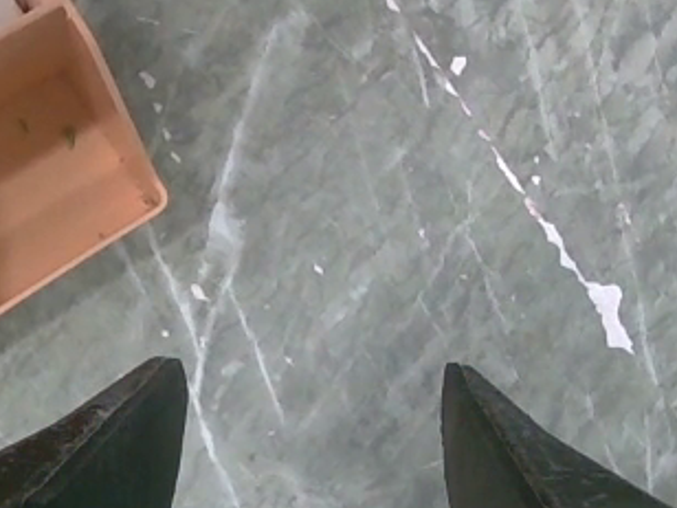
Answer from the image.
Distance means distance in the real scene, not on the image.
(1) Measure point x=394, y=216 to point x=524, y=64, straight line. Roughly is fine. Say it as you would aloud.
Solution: Four inches
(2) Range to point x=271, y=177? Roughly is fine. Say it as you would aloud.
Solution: Thirteen inches
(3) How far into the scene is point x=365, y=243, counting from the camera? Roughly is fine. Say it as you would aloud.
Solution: Fourteen inches
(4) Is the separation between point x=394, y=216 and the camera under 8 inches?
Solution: Nope
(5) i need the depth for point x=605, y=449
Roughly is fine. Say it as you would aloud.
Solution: Fifteen inches
